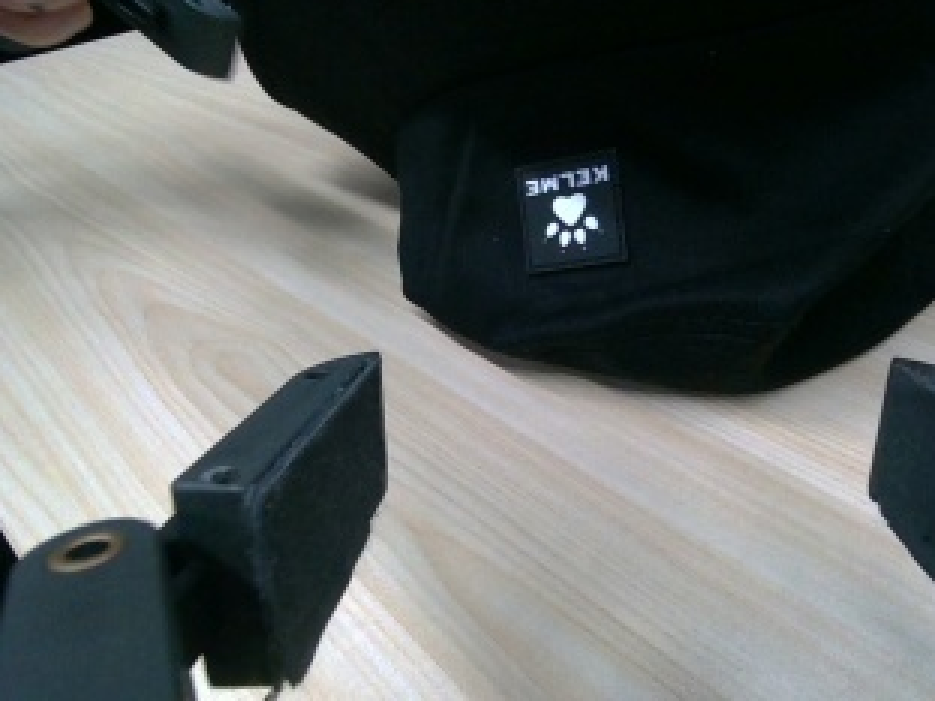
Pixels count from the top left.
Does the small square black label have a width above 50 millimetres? No
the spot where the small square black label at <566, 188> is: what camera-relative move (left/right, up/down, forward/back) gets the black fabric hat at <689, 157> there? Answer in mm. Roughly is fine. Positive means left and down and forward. [33, 6, 11]
